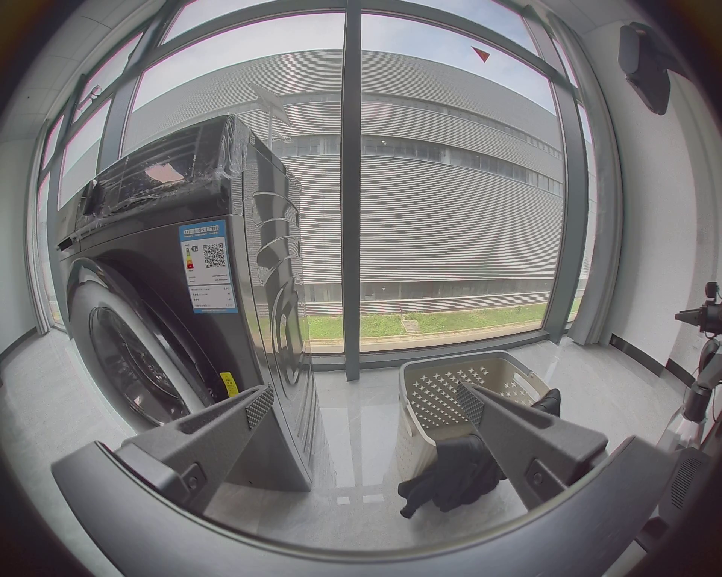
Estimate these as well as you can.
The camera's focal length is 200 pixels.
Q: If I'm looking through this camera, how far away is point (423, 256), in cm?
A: 90.4
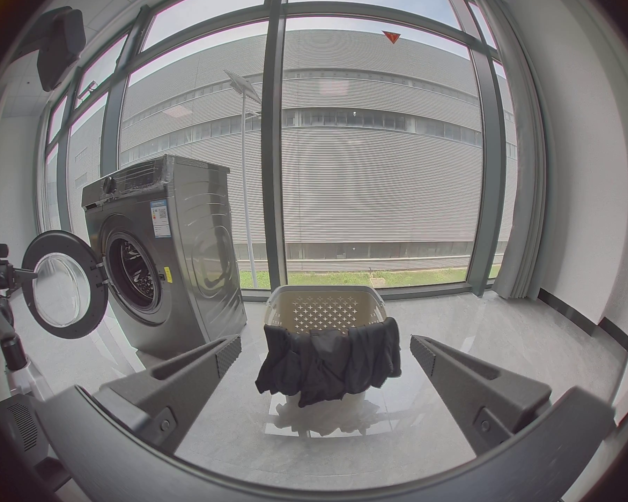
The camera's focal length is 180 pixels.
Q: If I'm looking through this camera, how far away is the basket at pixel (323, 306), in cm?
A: 70.8
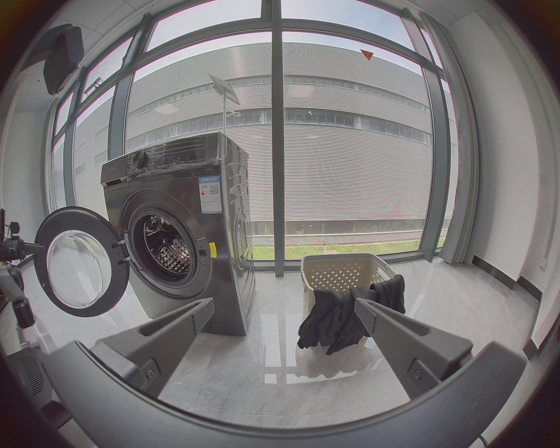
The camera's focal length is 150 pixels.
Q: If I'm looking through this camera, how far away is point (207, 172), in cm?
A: 39.0
